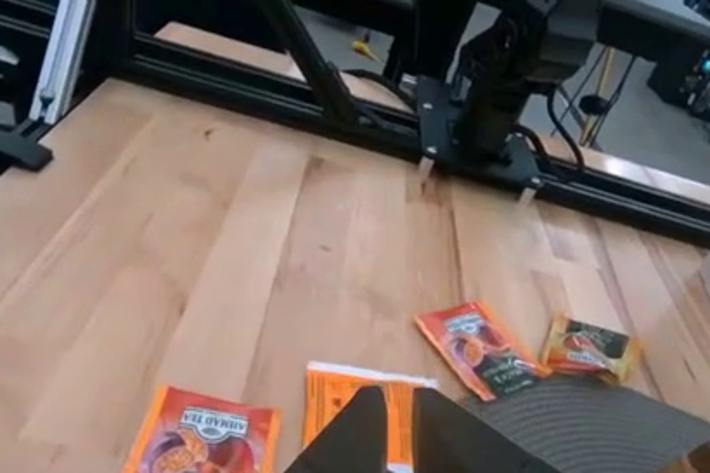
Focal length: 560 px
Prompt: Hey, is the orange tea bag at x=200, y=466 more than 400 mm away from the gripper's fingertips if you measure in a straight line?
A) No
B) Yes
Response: A

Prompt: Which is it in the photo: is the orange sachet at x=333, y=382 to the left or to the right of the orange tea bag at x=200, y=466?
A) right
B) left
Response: A

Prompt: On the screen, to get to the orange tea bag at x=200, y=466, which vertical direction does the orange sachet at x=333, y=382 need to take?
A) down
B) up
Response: A

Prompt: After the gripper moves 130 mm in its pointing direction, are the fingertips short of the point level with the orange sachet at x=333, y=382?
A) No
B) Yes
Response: B

